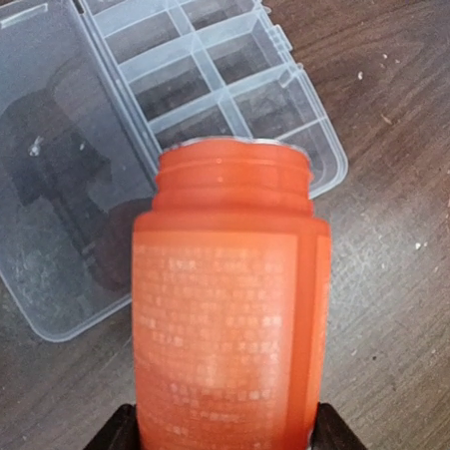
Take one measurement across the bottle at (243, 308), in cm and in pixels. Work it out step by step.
Real size ≈ 4.5 cm
Opposite edges: (133, 308), (326, 308)
Size in the image = 326 − 133 = 193 px
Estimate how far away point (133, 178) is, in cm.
13.0
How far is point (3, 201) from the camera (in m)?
0.123
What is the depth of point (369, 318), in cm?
15.7
